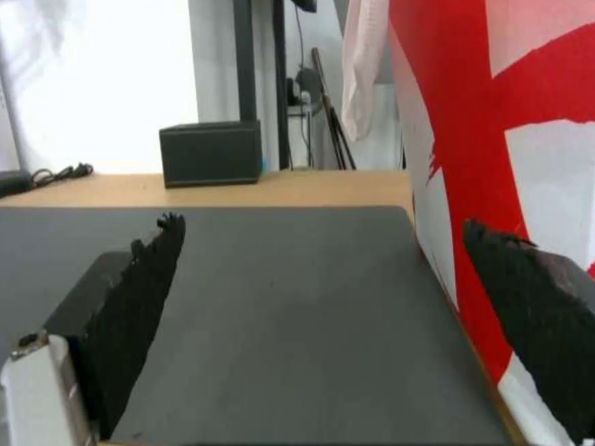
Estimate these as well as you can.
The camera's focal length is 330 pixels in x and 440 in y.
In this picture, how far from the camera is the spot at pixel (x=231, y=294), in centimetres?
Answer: roughly 35.8 centimetres
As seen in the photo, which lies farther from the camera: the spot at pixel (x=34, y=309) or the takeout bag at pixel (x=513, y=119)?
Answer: the spot at pixel (x=34, y=309)
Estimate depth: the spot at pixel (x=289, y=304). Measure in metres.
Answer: roughly 0.334 metres
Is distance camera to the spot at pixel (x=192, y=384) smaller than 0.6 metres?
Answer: yes
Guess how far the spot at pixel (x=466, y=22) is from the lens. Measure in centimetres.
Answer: roughly 17.4 centimetres
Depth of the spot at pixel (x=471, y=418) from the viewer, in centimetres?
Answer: roughly 20.9 centimetres
